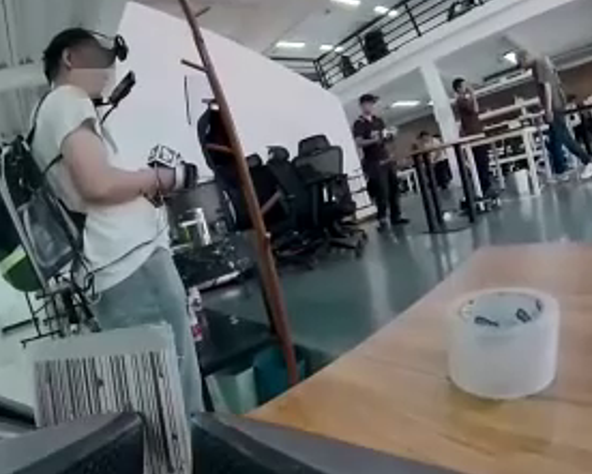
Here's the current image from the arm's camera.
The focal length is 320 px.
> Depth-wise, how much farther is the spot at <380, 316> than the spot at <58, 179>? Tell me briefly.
Around 3.2 ft deeper.
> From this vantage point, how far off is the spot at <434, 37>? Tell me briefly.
16.7 ft or so.
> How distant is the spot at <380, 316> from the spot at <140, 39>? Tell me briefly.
Around 10.2 ft.
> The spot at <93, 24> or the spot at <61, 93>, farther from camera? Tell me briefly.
I think the spot at <93, 24>.
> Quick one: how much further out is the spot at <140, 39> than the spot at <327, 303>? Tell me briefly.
The spot at <140, 39> is 2.2 ft farther back.
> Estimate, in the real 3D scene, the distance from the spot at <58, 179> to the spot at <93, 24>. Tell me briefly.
That's roughly 6.8 ft.
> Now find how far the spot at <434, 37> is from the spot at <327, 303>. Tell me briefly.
The distance is about 17.1 ft.
